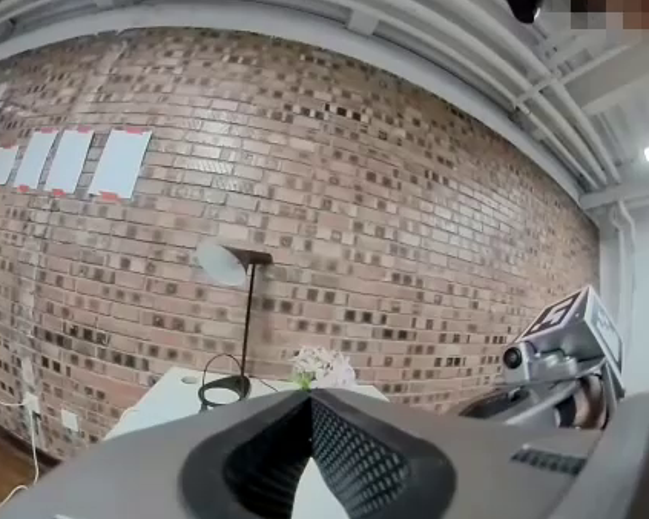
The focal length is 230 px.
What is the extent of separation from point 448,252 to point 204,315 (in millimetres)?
1106

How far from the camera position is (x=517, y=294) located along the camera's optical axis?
4.020 ft

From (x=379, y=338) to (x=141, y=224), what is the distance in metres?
1.037

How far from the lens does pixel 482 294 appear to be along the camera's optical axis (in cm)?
112.0

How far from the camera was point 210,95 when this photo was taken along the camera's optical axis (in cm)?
81.5

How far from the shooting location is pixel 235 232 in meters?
0.801

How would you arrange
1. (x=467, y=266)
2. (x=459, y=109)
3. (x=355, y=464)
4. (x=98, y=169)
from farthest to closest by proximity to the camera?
(x=459, y=109)
(x=467, y=266)
(x=98, y=169)
(x=355, y=464)

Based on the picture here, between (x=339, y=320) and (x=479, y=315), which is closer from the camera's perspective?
(x=339, y=320)

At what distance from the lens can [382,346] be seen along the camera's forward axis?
923 millimetres

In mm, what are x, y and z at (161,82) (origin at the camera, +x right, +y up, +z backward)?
(-706, 816, -755)

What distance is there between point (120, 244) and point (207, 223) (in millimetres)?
350

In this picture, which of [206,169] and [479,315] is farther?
[479,315]

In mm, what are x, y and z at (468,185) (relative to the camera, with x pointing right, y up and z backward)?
(801, 417, -1167)

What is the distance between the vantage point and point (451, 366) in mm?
1023

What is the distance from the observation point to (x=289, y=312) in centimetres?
82.9

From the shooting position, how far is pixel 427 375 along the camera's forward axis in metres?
0.977

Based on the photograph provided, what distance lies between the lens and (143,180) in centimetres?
71.4

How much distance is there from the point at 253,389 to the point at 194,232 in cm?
59.1

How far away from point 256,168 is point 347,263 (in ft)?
1.690

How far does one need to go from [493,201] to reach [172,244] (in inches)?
65.13

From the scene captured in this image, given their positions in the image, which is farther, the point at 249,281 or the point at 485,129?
the point at 485,129

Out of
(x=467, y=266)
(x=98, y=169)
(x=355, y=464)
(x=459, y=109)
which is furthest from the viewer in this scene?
(x=459, y=109)

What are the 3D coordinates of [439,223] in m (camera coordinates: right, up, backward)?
(0.557, 0.177, -1.070)
